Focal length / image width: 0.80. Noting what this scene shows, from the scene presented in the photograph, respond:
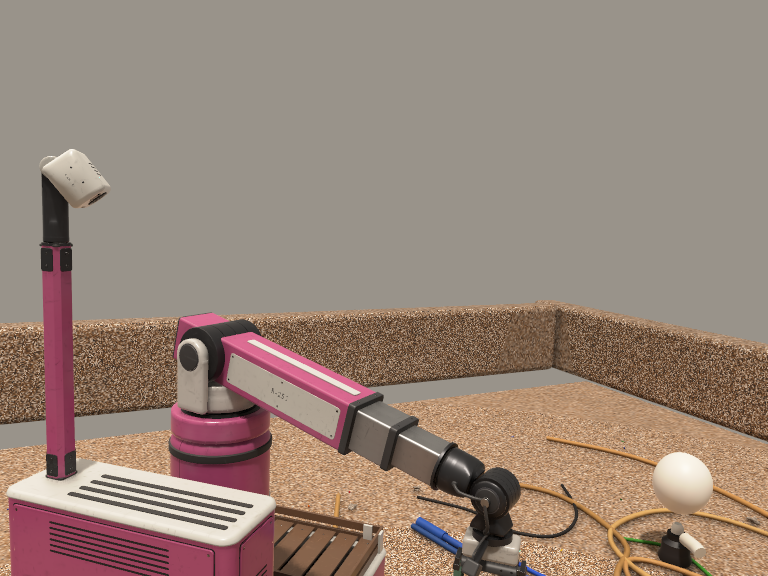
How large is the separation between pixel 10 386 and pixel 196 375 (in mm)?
2652

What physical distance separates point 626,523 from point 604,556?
321mm

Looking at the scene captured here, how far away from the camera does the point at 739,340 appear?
382.1cm

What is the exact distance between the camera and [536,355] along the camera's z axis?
5.043 meters

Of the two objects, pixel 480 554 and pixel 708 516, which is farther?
pixel 708 516

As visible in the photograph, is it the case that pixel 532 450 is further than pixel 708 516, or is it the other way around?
pixel 532 450

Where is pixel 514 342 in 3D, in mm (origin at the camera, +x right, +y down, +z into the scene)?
(1040, 434, 4922)

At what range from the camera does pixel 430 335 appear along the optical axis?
4.553m

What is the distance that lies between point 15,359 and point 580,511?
2990mm

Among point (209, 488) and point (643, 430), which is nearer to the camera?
point (209, 488)

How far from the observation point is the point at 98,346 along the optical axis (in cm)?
353.9

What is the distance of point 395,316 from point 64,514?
3359 millimetres

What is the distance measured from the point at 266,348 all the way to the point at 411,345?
3214 millimetres

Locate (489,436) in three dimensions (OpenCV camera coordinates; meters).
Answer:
(0.603, 0.849, 3.532)

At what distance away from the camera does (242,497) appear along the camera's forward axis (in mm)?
1163

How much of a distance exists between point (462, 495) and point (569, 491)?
203.6 cm

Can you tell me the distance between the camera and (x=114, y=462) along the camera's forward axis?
117.01 inches

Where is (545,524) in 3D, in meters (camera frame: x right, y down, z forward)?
(0.663, 0.971, 2.537)

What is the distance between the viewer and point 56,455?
3.916 ft

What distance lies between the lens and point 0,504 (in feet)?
8.267

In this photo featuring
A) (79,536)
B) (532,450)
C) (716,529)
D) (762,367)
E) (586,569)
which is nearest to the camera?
(79,536)

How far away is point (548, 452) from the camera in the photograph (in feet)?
10.910

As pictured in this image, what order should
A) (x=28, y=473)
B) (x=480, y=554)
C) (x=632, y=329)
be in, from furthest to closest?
(x=632, y=329) > (x=28, y=473) > (x=480, y=554)
